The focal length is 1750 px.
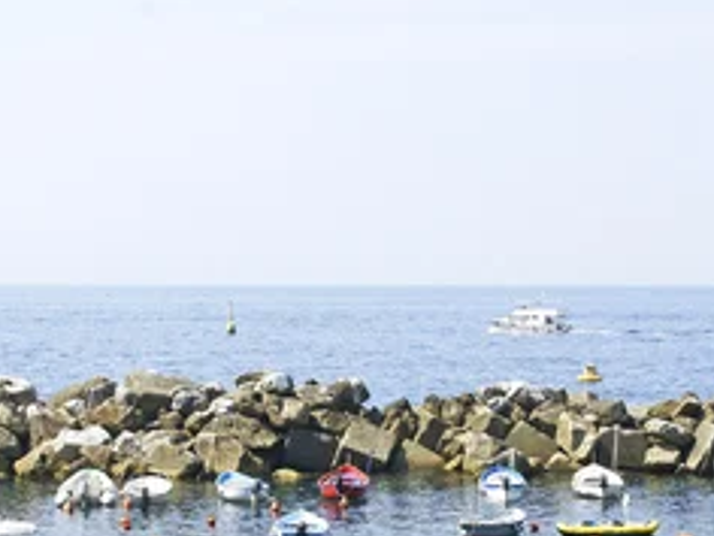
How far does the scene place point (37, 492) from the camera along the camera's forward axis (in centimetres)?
7688

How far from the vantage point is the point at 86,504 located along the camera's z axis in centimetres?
7196

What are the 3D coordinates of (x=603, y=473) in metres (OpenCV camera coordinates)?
(10.73, 8.95, 75.46)

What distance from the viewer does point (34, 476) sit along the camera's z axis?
8005 cm

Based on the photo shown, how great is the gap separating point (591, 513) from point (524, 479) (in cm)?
750

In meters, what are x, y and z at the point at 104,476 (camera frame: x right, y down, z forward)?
(-10.54, 8.73, 73.12)

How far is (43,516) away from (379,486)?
16.2 meters

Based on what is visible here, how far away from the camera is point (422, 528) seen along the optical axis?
68173mm

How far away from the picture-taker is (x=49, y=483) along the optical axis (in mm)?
79322

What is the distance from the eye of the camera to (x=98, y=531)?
221 feet

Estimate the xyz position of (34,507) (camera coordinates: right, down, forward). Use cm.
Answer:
(-1338, 995, 7284)

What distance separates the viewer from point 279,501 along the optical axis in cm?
7460

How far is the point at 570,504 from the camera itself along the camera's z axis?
74080 millimetres

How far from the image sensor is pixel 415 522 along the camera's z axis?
6950 cm
